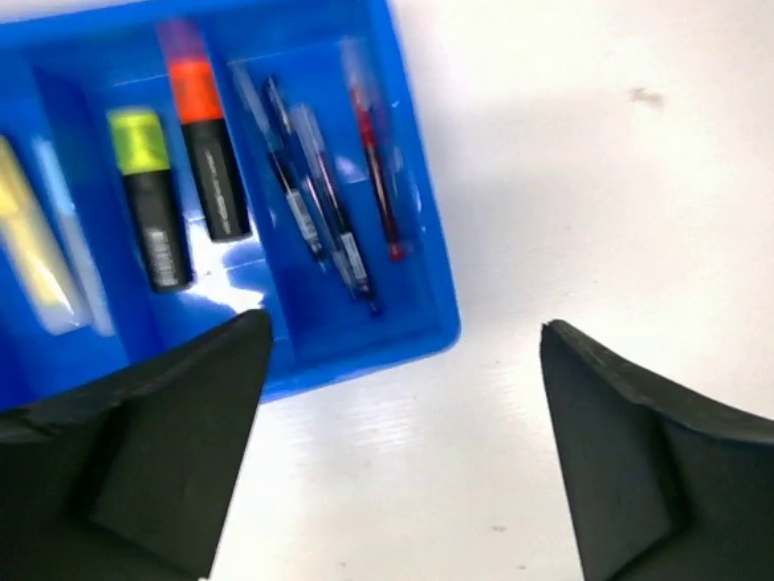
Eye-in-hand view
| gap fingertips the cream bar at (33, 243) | 26.0 centimeters |
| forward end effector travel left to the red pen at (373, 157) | 18.5 centimeters |
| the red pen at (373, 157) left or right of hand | Left |
